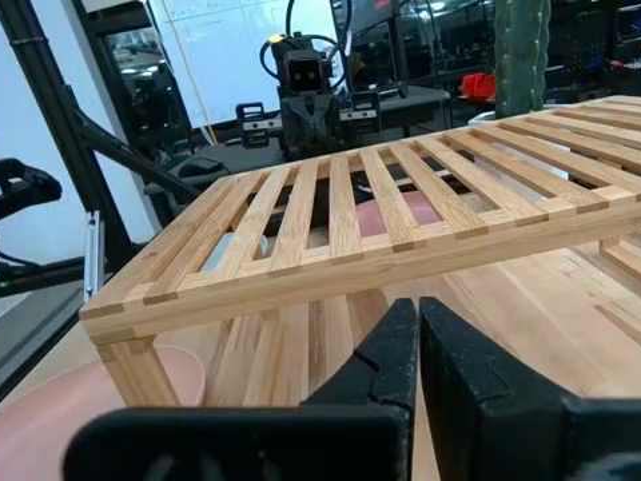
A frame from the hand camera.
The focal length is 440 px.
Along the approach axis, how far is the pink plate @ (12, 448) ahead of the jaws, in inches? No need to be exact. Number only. 7
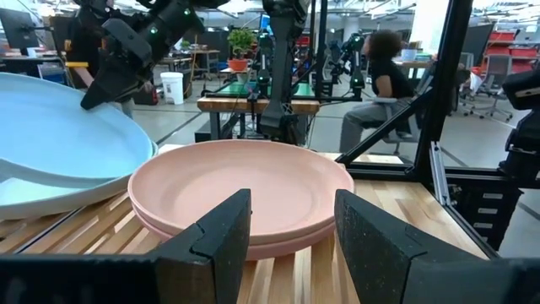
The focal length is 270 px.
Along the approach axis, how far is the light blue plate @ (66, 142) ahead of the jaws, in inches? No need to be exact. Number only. 8
